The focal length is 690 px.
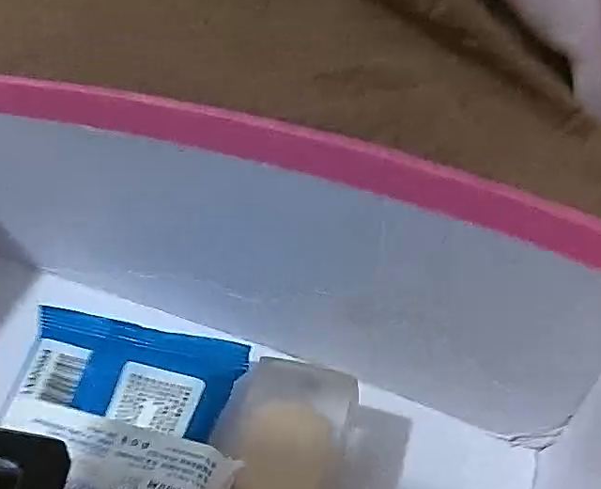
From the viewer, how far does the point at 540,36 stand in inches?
8.35

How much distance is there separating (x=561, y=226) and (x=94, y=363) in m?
0.161

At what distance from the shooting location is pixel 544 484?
8.22 inches

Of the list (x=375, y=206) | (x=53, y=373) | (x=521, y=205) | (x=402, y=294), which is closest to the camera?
(x=521, y=205)

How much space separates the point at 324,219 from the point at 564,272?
0.225 ft

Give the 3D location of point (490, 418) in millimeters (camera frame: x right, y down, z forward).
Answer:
(67, 57, 232)

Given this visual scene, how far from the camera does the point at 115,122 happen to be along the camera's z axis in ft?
0.675

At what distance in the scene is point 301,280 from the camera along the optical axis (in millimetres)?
223

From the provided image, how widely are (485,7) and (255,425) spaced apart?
0.150 metres

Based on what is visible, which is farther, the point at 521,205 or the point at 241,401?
the point at 241,401

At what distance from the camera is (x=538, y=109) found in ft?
0.719

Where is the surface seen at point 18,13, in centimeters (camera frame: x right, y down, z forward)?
(-10.7, -9.7, 25.5)

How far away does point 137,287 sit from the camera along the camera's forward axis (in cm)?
26.7

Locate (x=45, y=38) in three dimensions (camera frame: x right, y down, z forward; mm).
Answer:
(-95, -85, 255)

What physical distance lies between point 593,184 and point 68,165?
17.4 centimetres

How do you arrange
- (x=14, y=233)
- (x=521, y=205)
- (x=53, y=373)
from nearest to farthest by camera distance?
1. (x=521, y=205)
2. (x=53, y=373)
3. (x=14, y=233)

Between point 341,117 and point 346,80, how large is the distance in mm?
13

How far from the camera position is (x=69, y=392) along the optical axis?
0.227 metres

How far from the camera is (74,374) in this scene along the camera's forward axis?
0.232 metres

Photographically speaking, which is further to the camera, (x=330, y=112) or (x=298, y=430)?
(x=330, y=112)

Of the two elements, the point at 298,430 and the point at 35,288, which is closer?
the point at 298,430

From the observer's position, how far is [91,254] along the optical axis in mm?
263

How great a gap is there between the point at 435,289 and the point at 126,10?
0.147 metres
